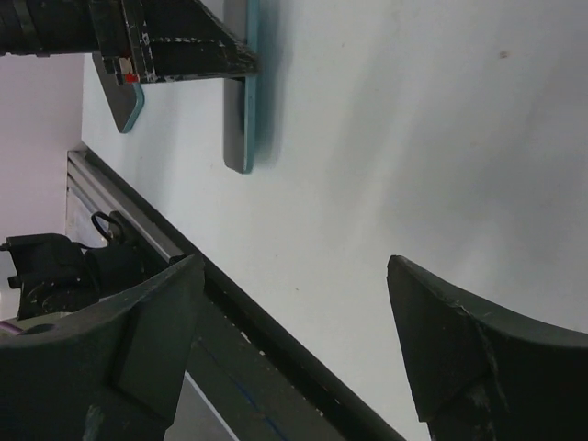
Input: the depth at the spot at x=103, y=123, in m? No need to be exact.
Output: 0.53
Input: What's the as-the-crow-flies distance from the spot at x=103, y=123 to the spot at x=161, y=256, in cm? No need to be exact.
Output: 24
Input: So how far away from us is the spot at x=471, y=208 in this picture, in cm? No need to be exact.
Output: 20
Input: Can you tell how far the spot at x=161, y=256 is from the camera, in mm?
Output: 441
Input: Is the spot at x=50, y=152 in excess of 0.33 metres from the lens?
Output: Yes.
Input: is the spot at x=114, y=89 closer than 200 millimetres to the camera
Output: No.
